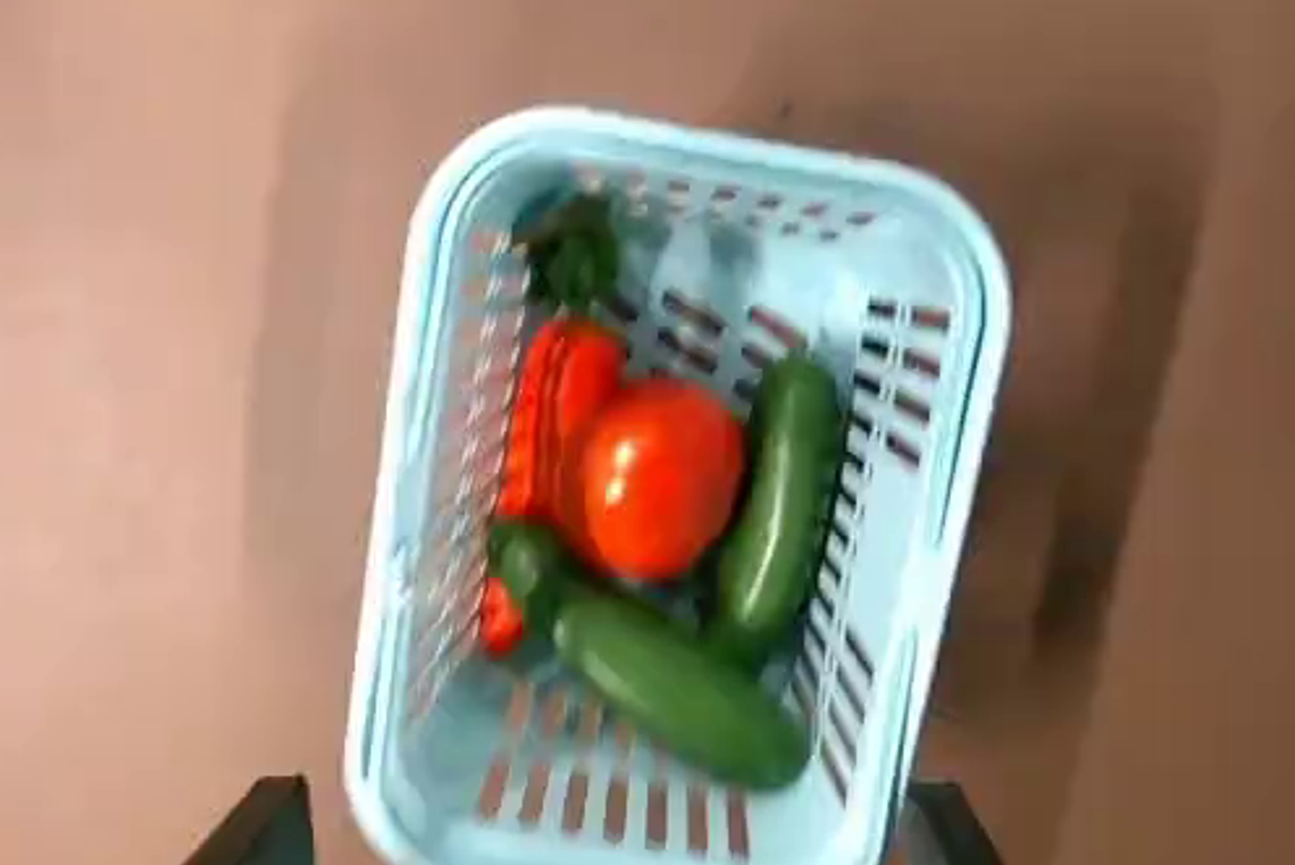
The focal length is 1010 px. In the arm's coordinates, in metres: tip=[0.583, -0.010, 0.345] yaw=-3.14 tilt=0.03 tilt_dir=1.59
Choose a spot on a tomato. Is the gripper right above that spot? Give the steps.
Tomato: pixel (661, 476)
Spot straight below the gripper: (653, 471)
Error right in the image ≈ 0.004 m
Error up in the image ≈ -0.003 m
Image right, in the arm's axes = (cos(yaw), sin(yaw)) = (cos(-3.14), sin(-3.14)) = (-1.000, -0.002)
Image up, in the arm's axes = (-sin(yaw), cos(yaw)) = (0.002, -1.000)
Move = error right · image right + error up · image up = 0.004 · (-1.000, -0.002) + (-0.003) · (0.002, -1.000) = (-0.004, 0.003) m
Target = tip + move = (0.583, -0.010) + (-0.004, 0.003) = (0.579, -0.007) m
Length of the move = √((-0.004)² + 0.003²) = 0.005 m
Lined up (within 0.02 m)? 0.005 < 0.02, so yes
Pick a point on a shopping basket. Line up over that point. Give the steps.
Shopping basket: pixel (442, 367)
Spot straight below the gripper: (653, 471)
Error right in the image ≈ -0.070 m
Error up in the image ≈ 0.050 m
Image right, in the arm's axes = (cos(yaw), sin(yaw)) = (cos(-3.14), sin(-3.14)) = (-1.000, -0.002)
Image up, in the arm's axes = (-sin(yaw), cos(yaw)) = (0.002, -1.000)
Move = error right · image right + error up · image up = -0.070 · (-1.000, -0.002) + 0.050 · (0.002, -1.000) = (0.070, -0.050) m
Target = tip + move = (0.583, -0.010) + (0.070, -0.050) = (0.653, -0.060) m
Length of the move = √(0.070² + (-0.050)²) = 0.086 m
Lined up already (within 0.02 m)? 0.086 ≥ 0.02, so no
